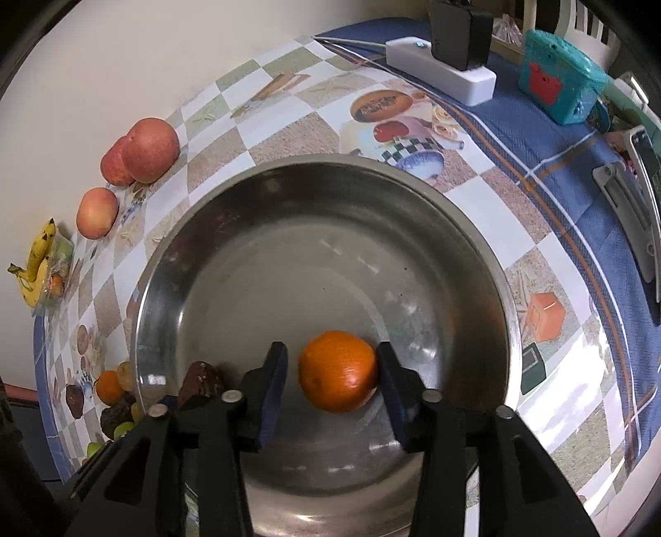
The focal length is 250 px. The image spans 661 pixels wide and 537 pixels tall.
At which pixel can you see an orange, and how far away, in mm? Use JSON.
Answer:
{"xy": [337, 371], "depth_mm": 100}

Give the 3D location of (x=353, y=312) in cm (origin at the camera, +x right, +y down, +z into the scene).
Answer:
(1.3, 1.6, 14.0)

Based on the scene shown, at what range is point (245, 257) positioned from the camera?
6.54 inches

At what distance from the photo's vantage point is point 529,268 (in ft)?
0.383

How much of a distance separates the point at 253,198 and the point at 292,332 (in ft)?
0.292

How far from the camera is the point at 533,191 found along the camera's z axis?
123mm

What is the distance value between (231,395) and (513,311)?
116 mm

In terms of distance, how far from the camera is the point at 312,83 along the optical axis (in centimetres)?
20.6

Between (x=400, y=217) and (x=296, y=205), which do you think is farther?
(x=296, y=205)

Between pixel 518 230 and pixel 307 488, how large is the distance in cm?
20.4

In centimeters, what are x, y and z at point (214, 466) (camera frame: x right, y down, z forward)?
(-2.9, 4.5, 4.6)

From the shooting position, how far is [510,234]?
12.5 centimetres

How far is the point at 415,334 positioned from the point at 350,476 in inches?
3.61

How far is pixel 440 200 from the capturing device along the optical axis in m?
0.109

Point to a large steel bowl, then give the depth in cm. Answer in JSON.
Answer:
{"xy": [288, 231], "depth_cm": 16.1}

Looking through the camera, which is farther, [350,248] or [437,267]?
[350,248]

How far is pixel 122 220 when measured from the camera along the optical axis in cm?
23.6

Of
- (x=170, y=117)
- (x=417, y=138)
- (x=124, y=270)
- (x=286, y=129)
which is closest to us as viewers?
(x=417, y=138)

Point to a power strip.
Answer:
(442, 70)

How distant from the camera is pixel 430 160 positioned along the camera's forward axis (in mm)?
149
